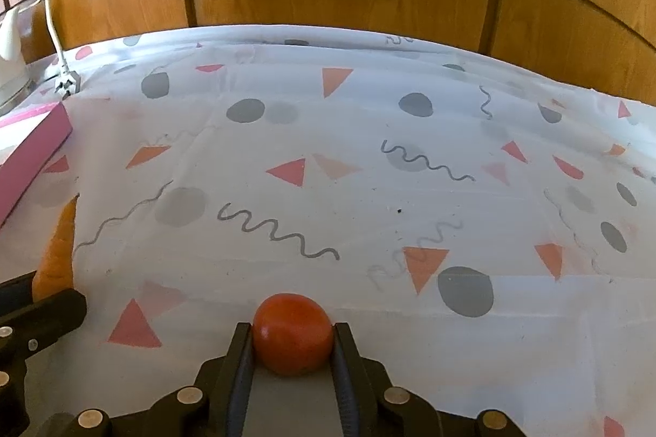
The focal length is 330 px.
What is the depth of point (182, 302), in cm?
13.8
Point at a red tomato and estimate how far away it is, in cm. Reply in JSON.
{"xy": [293, 332], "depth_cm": 10.8}
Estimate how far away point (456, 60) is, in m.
0.316
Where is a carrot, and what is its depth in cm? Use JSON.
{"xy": [59, 254], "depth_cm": 12.1}
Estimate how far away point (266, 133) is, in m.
0.226
